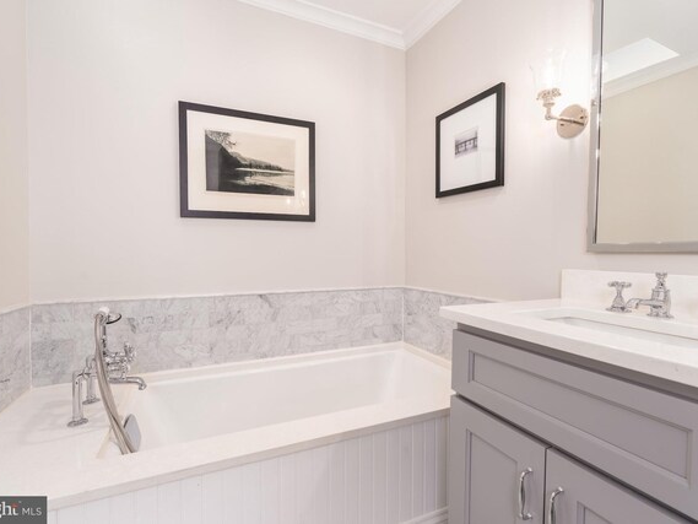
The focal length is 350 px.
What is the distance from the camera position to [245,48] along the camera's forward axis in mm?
1906

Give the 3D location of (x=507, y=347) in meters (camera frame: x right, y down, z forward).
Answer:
(0.42, 0.23, 0.92)

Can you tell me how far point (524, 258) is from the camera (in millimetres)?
1525

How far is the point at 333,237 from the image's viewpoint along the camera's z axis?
7.03 ft

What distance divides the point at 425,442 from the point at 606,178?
1.17 metres

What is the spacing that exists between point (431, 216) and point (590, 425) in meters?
1.50

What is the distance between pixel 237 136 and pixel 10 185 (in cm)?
95

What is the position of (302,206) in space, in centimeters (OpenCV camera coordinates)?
(-27, -32, 205)

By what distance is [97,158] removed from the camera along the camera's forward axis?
1655 millimetres

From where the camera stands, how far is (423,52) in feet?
7.01

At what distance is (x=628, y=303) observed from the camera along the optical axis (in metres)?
1.06

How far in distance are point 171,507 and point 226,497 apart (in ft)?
0.49

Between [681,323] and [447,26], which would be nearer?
[681,323]

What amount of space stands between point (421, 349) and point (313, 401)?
71 centimetres

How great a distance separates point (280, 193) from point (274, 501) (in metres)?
1.45

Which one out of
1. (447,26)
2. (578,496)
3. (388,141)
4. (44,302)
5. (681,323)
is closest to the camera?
(578,496)

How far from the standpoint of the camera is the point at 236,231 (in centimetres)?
191

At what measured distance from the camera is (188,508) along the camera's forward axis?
103cm

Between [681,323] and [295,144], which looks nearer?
[681,323]

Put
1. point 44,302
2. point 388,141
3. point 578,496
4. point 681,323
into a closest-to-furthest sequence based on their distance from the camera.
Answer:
point 578,496 < point 681,323 < point 44,302 < point 388,141

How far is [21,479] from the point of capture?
3.17 ft

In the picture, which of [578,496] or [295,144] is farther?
[295,144]

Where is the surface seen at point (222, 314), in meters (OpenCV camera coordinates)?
(-0.67, 0.28, 1.88)
